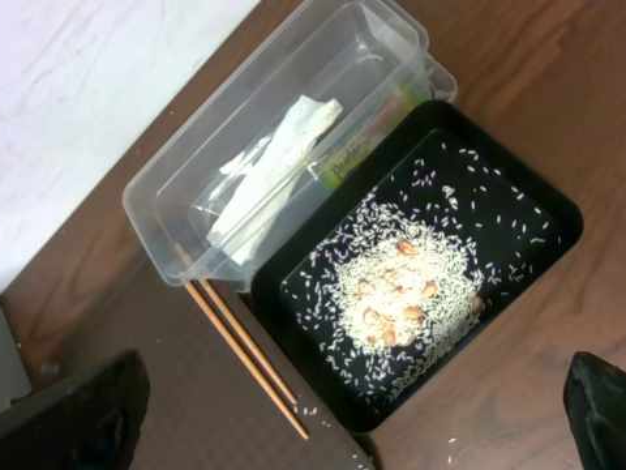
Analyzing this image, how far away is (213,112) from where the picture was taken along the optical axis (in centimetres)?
46.2

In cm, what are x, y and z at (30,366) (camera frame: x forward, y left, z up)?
(60.9, 38.3, -17.9)

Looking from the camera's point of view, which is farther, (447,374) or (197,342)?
(197,342)

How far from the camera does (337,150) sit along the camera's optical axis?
0.401 m

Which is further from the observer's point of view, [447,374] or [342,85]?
[342,85]

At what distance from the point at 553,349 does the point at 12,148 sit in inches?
24.21

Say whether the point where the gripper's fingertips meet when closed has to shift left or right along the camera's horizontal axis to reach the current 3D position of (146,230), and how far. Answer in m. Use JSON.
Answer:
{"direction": "left", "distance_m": 0.167}

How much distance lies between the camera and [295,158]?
1.519 feet

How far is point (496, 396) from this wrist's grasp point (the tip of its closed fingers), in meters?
0.315

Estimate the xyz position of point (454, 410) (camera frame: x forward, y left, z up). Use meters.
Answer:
(0.364, -0.125, -0.155)

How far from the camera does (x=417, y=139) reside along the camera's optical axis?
0.420m

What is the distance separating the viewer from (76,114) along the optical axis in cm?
53.5

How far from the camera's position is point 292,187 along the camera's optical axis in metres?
0.411

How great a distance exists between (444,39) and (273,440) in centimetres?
45.2

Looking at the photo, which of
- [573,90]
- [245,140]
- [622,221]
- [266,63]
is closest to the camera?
[622,221]

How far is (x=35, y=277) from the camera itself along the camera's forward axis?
64.2 centimetres

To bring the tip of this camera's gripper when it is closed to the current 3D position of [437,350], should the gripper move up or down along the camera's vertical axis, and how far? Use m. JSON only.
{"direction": "down", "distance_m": 0.071}

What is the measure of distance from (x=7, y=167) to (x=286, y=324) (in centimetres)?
38.9

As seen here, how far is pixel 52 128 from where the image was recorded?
1.747 feet

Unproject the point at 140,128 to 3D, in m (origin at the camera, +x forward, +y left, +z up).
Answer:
(0.598, 0.234, 0.145)

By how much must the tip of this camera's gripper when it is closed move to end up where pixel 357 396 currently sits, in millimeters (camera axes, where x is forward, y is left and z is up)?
(308, -35, -120)

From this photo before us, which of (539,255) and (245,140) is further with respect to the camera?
(245,140)

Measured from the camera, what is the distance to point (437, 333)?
0.380m

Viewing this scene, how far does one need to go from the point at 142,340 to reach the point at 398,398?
1.055 ft

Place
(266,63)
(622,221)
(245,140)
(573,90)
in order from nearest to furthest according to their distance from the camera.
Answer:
(622,221)
(573,90)
(266,63)
(245,140)

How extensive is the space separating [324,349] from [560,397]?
0.706 ft

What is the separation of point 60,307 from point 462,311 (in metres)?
0.532
